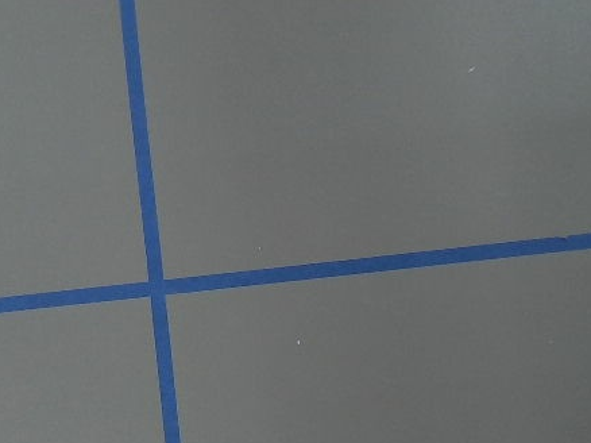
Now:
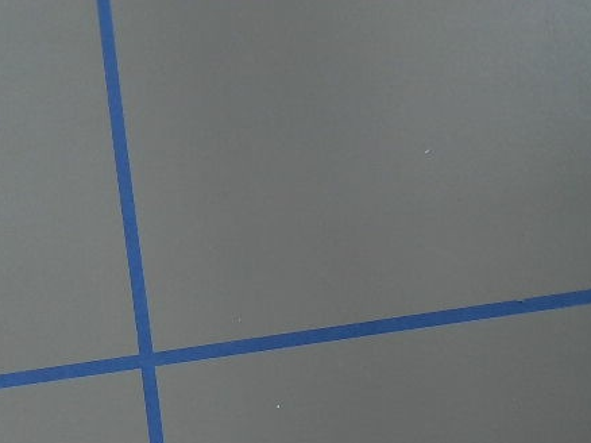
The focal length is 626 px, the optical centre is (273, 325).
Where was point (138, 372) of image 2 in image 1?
[146, 300]
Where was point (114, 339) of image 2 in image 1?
[121, 265]
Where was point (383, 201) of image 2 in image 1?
[421, 123]
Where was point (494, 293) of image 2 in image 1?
[535, 228]
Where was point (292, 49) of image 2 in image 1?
out of view
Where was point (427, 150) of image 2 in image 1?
[471, 67]
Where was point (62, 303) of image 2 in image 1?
[64, 222]
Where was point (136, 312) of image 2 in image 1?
[146, 235]
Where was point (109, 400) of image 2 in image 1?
[115, 330]
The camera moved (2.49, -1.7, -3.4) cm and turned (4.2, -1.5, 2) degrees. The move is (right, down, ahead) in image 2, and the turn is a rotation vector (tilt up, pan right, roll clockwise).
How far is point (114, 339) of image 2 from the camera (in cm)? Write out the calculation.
Same point in image 1: (121, 265)
Lens distortion: small
Corrected for the turn = (121, 265) rotated by (-4.2, 1.5, -2) degrees = (138, 316)
Shift in x = 138 − 114 = 24 px
Pixels from centre = 138 − 273 = -135 px
Depth = (focal length × move right − pixels from centre × move ahead) / shift = (626 × 2.49 − (-135) × (-3.4)) / 24 = (1558.74 − 459) / 24 = 1099.74 / 24 = 45.8 cm
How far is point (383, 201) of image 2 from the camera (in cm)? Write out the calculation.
Same point in image 1: (421, 123)
Lens distortion: small
Corrected for the turn = (421, 123) rotated by (-4.2, 1.5, -2) degrees = (429, 166)
Shift in x = 429 − 383 = 46 px
Pixels from centre = 429 − 273 = 156 px
Depth = (focal length × move right − pixels from centre × move ahead) / shift = (626 × 2.49 − 156 × (-3.4)) / 46 = (1558.74 − (-530.4)) / 46 = 2089.14 / 46 = 45.4 cm
